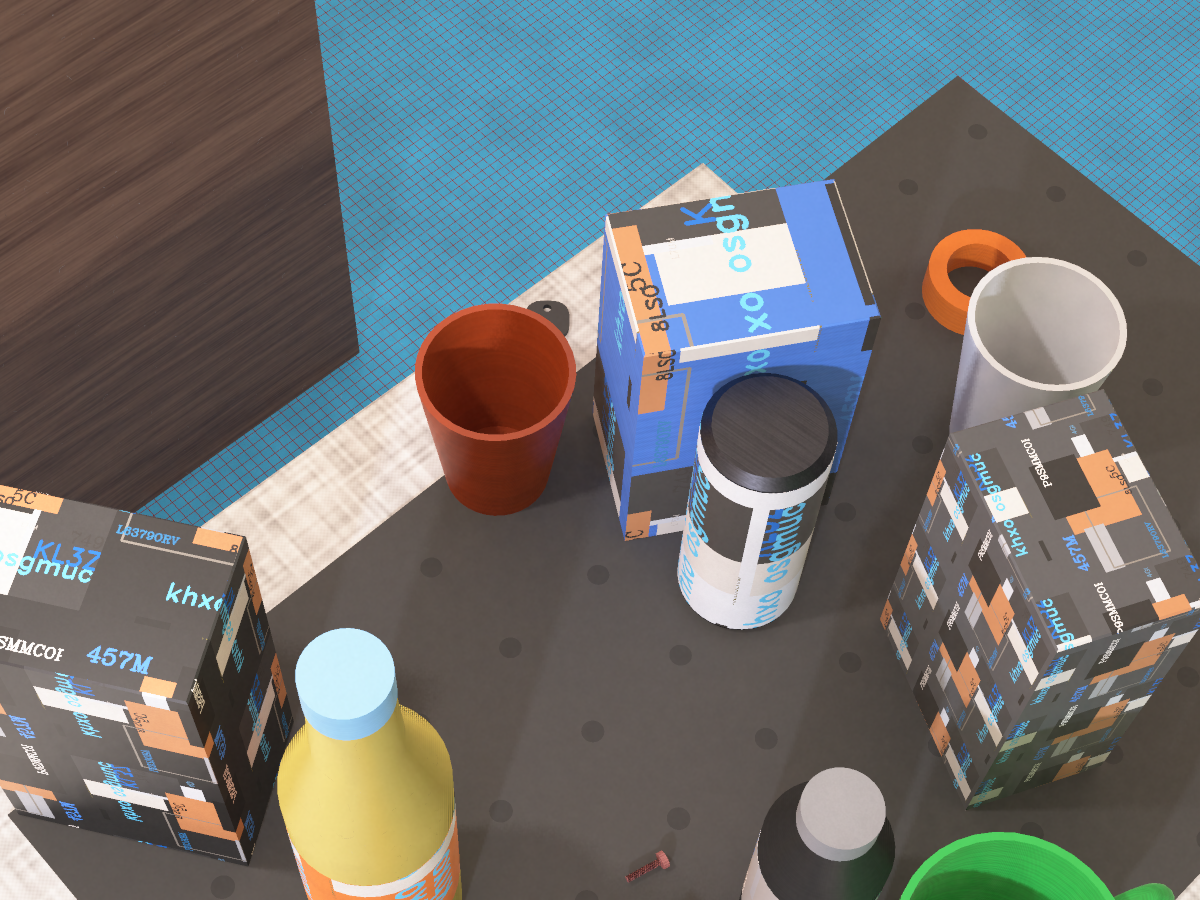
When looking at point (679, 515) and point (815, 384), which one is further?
point (679, 515)

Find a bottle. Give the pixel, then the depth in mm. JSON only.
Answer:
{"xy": [823, 842], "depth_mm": 697}

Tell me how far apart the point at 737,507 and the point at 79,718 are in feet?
0.841

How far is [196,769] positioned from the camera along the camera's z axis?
72.1 centimetres

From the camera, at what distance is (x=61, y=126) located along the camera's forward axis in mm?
1198

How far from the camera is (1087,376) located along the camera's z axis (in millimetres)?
877

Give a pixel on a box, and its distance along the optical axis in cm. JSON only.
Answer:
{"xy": [1039, 597], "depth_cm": 70.5}

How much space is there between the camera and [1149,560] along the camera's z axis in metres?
0.713

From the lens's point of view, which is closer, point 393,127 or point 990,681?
point 990,681

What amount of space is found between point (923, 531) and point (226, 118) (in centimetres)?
68.0

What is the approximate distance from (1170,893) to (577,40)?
1.234 meters

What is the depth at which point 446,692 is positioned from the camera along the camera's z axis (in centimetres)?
85.5

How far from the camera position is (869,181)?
0.997 m

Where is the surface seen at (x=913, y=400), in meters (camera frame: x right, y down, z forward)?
(0.146, -0.023, 0.935)

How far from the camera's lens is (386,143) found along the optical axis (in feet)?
5.781

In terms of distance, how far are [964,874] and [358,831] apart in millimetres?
237

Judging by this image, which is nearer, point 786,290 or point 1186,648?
point 786,290

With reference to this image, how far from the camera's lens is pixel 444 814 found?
0.686 m

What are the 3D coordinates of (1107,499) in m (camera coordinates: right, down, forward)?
(0.183, 0.018, 0.725)
